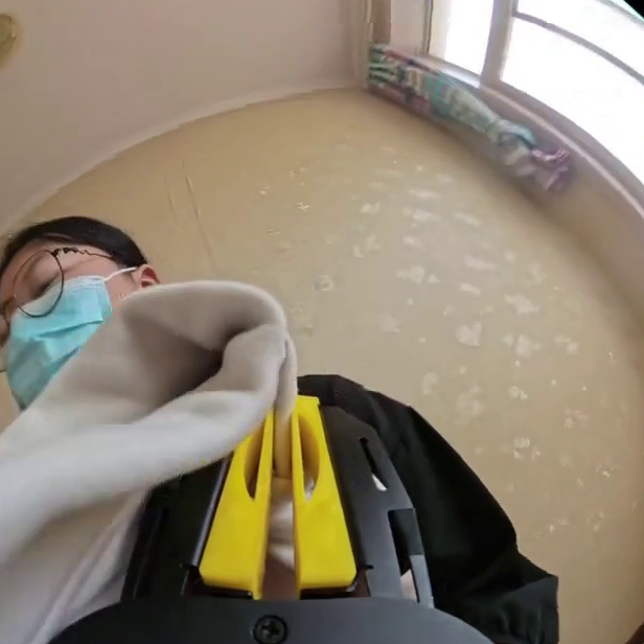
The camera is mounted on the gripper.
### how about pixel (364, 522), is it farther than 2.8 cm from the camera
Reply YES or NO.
YES.

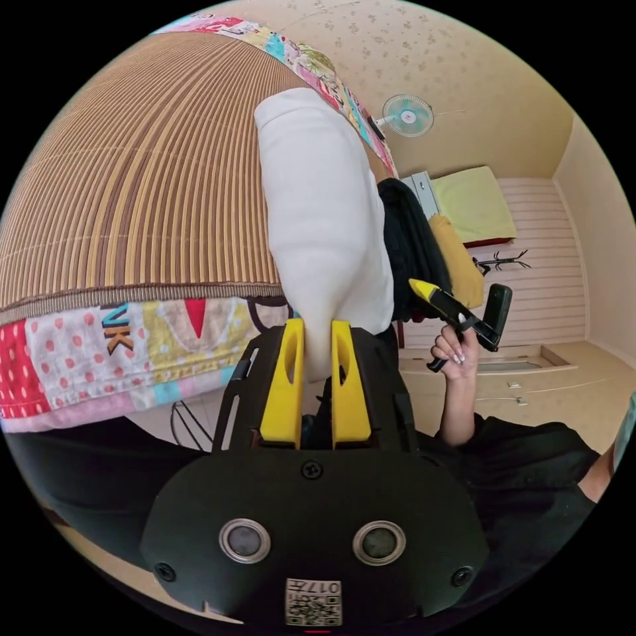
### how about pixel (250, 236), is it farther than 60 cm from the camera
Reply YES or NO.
NO.

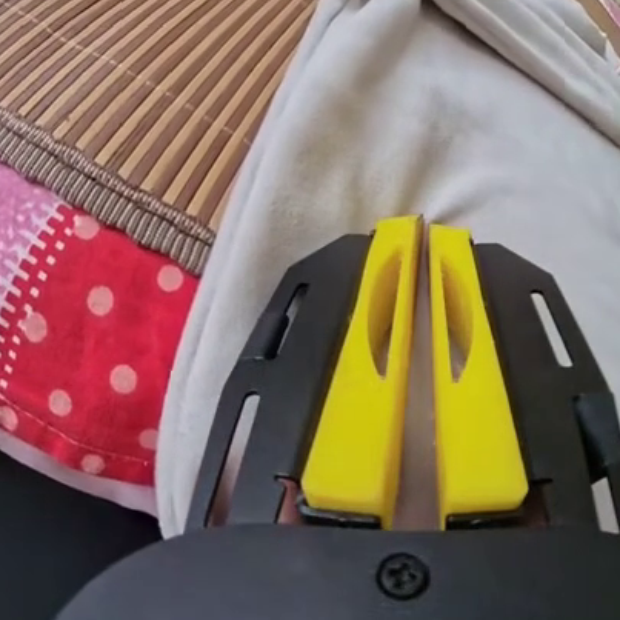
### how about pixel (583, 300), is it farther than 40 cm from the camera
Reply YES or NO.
NO.

